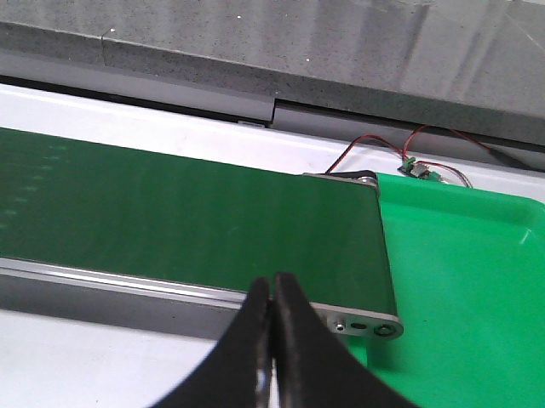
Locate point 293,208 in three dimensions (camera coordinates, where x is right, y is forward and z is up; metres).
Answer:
(0.021, 0.381, -0.013)

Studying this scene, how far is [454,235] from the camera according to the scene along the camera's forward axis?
0.480 meters

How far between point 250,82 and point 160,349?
34.3 cm

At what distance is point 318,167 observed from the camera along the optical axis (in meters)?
0.542

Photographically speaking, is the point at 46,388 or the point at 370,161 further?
the point at 370,161

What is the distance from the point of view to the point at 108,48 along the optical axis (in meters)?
0.526

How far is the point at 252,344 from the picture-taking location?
7.8 cm

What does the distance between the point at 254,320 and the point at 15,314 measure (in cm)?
32.9

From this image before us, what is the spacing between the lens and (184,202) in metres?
0.368

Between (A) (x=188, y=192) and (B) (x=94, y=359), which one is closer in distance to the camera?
(B) (x=94, y=359)

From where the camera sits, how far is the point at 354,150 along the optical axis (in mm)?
580

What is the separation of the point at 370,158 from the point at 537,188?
228mm

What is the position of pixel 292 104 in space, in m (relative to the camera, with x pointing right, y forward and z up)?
(0.031, 0.578, 0.124)

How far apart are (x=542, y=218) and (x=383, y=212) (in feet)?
0.592

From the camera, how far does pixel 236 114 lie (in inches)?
23.24

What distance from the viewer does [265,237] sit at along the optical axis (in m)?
0.352

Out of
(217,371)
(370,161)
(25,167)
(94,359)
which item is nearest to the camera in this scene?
(217,371)

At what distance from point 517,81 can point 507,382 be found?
0.444m

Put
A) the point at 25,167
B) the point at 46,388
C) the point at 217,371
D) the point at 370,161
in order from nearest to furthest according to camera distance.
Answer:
the point at 217,371, the point at 46,388, the point at 25,167, the point at 370,161

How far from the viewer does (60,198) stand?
350mm

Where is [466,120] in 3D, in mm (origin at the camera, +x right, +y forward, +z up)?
(253, 544, 95)

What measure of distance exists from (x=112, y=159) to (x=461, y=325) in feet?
1.173

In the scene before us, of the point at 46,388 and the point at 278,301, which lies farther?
the point at 46,388
